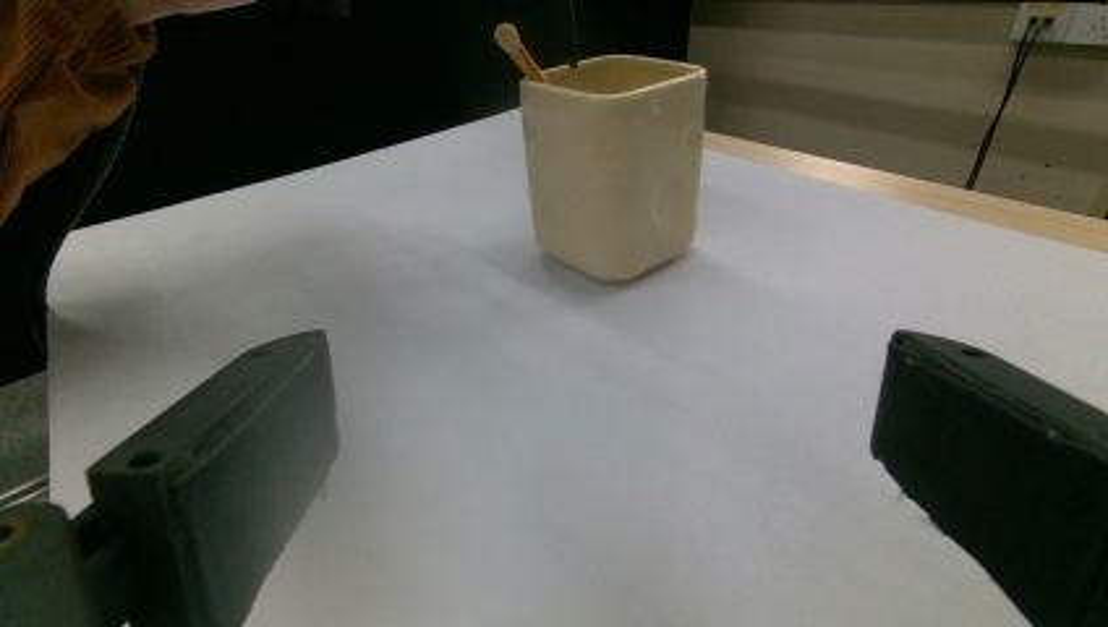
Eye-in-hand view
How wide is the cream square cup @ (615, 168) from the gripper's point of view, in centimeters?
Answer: 9.6
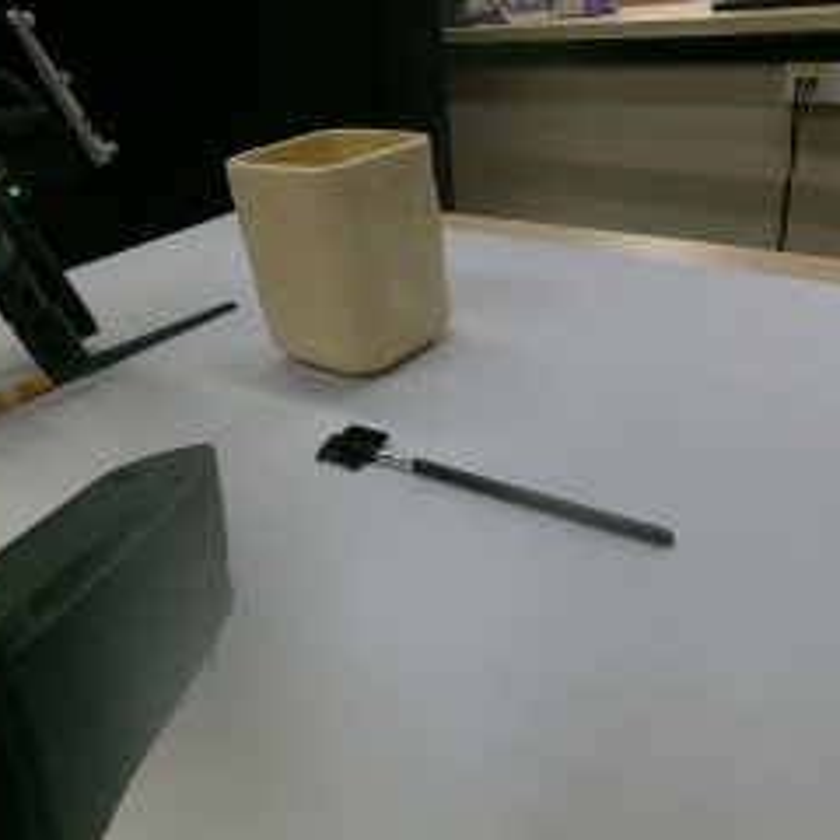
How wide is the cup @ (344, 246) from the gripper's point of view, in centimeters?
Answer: 9.8
